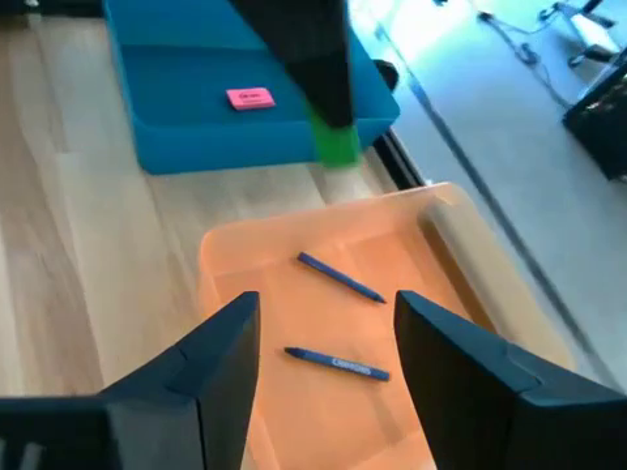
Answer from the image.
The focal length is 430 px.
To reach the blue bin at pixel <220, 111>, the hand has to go left.
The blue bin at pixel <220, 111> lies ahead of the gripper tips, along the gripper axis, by 14.1 inches.
